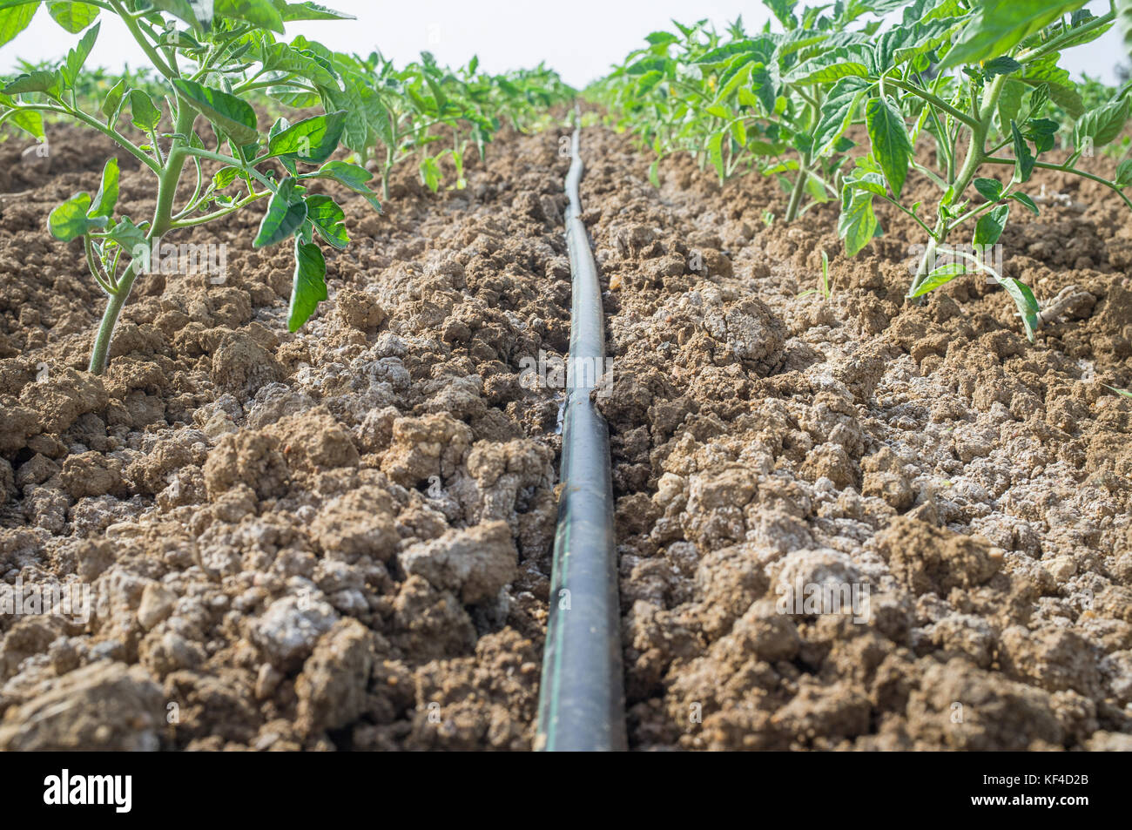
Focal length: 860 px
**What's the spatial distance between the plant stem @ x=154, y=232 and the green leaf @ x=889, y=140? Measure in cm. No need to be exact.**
About 42 cm

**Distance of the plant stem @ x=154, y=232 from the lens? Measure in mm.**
About 479 mm

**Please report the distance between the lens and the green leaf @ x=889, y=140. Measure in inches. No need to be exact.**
About 20 in

